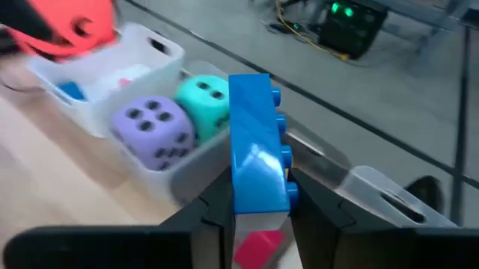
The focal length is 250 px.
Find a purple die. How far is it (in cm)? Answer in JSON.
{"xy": [152, 126], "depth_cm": 29.1}
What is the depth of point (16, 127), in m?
0.36
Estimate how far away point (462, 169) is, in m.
1.69
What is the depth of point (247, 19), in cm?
279.8
